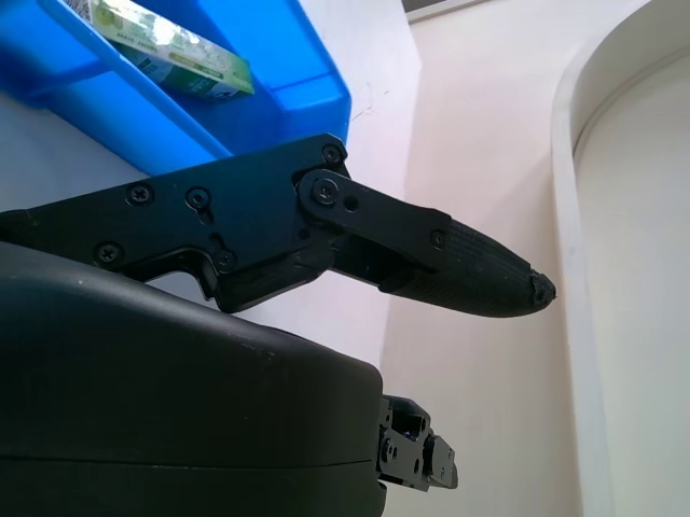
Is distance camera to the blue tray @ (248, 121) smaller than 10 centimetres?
no

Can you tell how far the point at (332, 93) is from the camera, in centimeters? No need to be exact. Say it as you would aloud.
thirty-seven centimetres

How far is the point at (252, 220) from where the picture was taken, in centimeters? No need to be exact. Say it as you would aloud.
nine centimetres

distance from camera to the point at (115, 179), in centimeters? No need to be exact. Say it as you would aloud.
twenty-five centimetres

